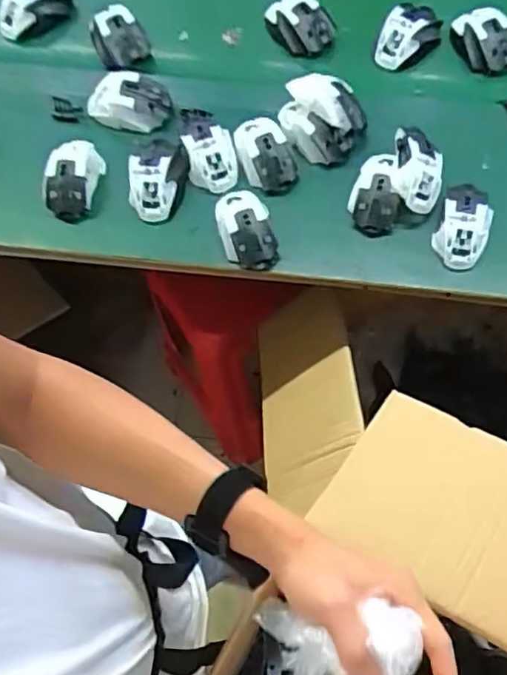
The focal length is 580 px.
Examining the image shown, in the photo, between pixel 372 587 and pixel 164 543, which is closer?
pixel 372 587

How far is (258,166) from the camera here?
858 mm

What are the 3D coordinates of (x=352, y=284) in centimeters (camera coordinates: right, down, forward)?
(13.7, -6.2, 80.2)

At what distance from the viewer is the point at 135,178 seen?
84.9 cm

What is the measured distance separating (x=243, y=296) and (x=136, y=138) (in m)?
0.277

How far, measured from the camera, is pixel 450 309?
39.52 inches

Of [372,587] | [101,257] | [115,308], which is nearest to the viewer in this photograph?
[372,587]

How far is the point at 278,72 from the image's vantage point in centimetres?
102.2

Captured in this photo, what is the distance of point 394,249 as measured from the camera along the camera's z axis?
78.8 cm

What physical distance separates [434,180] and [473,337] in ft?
1.056

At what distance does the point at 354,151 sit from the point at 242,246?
0.205 metres

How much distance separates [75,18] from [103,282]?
55.4 centimetres

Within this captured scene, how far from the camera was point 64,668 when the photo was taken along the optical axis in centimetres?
32.6

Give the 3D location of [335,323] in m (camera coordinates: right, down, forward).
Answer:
(0.146, -0.014, 1.015)

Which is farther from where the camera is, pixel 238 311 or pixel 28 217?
pixel 238 311

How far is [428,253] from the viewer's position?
0.775 metres

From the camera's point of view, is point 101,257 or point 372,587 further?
point 101,257

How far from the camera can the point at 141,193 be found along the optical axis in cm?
84.9

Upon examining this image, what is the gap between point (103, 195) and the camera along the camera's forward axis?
2.864 ft

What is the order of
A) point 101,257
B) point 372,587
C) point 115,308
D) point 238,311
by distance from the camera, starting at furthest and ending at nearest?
point 115,308
point 238,311
point 101,257
point 372,587

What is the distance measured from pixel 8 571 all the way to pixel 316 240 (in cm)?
59.8

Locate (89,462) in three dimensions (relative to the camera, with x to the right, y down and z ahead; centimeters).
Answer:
(-10.8, 8.8, 39.8)

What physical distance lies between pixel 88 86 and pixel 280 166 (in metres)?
0.292
